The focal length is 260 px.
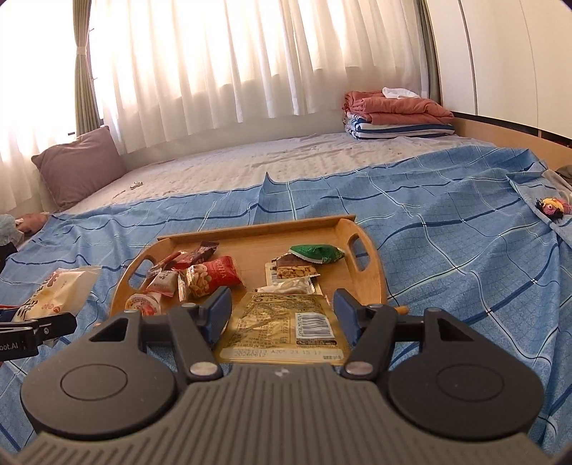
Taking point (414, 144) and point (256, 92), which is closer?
point (414, 144)

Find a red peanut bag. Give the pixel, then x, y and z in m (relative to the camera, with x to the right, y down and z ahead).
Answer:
(211, 276), at (-0.091, 0.061, 0.328)

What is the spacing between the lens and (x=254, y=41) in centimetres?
129.7

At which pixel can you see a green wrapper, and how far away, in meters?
[317, 253], 0.356 meters

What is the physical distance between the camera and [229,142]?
5.265 ft

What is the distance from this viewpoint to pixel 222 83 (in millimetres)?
1427

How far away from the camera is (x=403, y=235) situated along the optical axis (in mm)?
370

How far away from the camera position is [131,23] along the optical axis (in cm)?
117.5

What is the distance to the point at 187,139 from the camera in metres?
1.589

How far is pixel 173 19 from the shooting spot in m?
1.199

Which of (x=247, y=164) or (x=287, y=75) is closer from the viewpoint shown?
(x=247, y=164)

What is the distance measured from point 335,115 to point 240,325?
5.356 feet

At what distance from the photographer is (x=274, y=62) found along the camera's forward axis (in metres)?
1.361

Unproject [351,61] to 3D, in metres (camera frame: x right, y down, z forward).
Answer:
(0.427, -1.033, 1.391)

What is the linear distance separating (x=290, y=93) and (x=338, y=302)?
5.149ft

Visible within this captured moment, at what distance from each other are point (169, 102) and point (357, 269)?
1639mm

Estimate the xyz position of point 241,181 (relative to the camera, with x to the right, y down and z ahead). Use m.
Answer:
(-0.134, -0.153, 0.857)

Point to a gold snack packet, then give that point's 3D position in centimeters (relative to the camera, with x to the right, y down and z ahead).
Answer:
[282,321], at (0.0, 4.5, 12.3)

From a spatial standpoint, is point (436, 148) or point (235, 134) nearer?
point (436, 148)

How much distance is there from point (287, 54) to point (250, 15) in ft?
1.170
